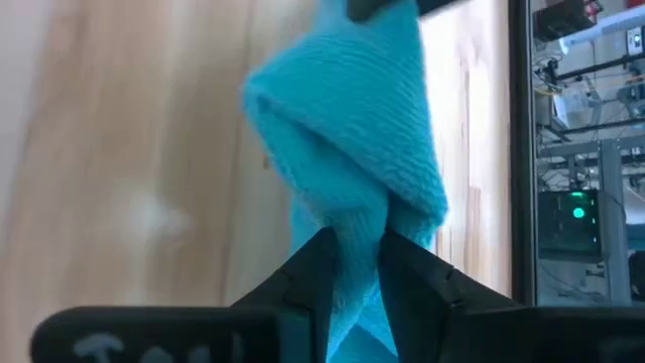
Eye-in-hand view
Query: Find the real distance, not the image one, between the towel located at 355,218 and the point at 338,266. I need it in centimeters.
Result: About 1.6 centimeters
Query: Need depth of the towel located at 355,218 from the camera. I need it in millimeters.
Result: About 91 millimeters
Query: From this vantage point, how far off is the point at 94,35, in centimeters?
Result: About 12.5 centimeters
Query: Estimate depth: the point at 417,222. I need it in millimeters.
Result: About 93 millimeters
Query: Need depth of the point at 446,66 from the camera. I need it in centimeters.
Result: About 29.3 centimeters
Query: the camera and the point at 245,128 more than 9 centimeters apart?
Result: Yes
